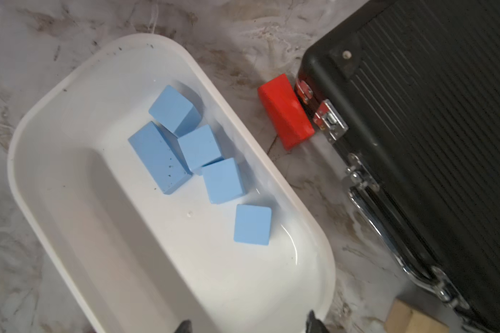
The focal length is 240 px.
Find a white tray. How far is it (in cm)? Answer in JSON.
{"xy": [152, 265], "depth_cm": 22.9}
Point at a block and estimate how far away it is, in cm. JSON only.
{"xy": [164, 164], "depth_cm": 22.4}
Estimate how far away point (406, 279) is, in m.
0.224
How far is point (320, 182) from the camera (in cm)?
23.3
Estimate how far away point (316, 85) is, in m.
0.183
